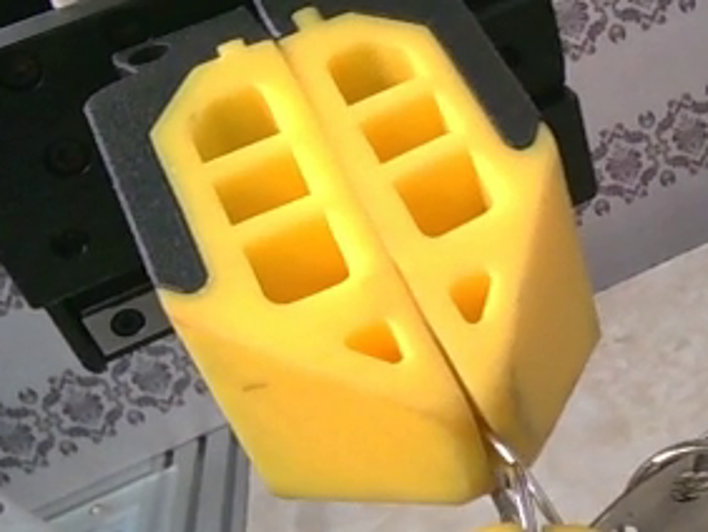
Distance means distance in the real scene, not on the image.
the point at (362, 257) to the point at (455, 214) straight line - 0.015 metres.
the point at (367, 274) to the point at (571, 179) straight line - 0.079 metres.
the point at (561, 382) to the point at (377, 104) straight line - 0.042 metres.
depth to the point at (277, 319) - 0.112 metres.
the point at (571, 179) or the point at (377, 104) farther away - The point at (571, 179).
the point at (367, 274) depth from viewpoint - 0.113 metres.
